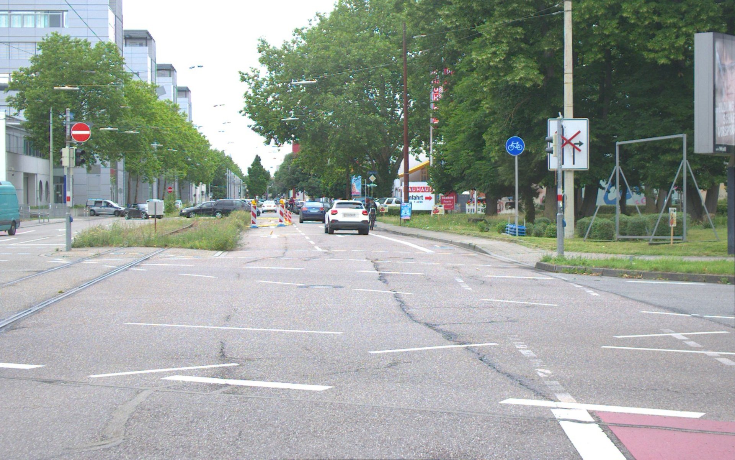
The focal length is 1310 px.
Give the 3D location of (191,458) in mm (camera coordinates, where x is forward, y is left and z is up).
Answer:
(7831, 1033, -1381)

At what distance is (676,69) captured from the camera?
59.6m

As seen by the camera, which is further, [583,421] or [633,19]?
[633,19]

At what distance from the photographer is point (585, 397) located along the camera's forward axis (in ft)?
33.6

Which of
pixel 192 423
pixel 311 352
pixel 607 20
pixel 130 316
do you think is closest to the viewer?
pixel 192 423

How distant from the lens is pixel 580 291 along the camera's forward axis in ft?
73.5

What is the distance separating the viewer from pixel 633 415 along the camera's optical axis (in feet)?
30.5

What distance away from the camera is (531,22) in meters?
61.4

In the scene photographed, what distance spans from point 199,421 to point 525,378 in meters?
3.45

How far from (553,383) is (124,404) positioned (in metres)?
3.55

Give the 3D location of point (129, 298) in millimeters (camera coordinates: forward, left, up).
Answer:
(20292, 3639, -1129)

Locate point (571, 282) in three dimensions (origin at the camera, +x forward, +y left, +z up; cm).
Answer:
(2499, -393, -108)

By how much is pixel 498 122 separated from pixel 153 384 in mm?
59492

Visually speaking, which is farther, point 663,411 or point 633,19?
point 633,19

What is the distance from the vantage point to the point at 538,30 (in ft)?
201

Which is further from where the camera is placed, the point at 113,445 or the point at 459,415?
the point at 459,415

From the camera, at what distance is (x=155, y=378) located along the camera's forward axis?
11.3 meters

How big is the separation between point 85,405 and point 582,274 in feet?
62.4

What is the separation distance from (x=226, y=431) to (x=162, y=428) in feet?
1.42

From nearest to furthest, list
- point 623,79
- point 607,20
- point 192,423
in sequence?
point 192,423 < point 607,20 < point 623,79

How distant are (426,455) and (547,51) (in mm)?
53512

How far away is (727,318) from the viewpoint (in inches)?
673

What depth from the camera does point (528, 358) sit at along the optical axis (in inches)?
496
